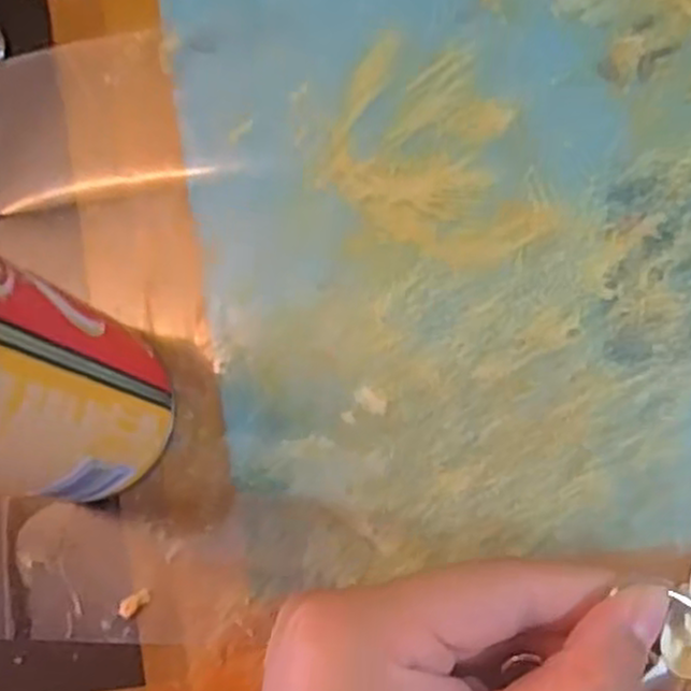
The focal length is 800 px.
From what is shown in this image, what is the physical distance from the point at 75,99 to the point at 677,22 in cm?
20.3

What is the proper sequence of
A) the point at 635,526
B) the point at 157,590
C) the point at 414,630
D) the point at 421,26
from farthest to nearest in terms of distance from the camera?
the point at 421,26 > the point at 157,590 > the point at 635,526 > the point at 414,630

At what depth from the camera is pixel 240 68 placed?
0.297m

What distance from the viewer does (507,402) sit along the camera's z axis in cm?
25.5

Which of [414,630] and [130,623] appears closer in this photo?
[414,630]

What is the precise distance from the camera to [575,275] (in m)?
0.260

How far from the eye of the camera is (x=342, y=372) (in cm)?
26.7

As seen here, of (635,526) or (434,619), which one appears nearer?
(434,619)

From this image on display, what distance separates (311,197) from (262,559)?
0.122m

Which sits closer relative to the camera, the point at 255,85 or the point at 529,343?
the point at 529,343

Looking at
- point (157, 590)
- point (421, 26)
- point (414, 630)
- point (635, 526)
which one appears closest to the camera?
point (414, 630)

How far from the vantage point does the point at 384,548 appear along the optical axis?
24.9 cm

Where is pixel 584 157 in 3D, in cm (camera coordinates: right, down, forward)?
(7.8, -5.8, 26.9)

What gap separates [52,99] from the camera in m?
0.312

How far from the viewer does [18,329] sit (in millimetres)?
191

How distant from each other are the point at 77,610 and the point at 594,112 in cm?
23.8

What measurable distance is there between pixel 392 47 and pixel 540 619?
0.655 feet

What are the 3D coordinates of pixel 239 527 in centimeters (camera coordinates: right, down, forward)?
(-3.5, 6.1, 26.1)

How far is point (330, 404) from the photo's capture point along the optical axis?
0.870ft

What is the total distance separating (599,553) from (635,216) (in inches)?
4.25

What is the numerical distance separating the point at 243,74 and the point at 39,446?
0.151m

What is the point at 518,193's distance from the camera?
27.1cm

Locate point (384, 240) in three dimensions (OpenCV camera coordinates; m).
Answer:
(0.014, -0.032, 0.274)
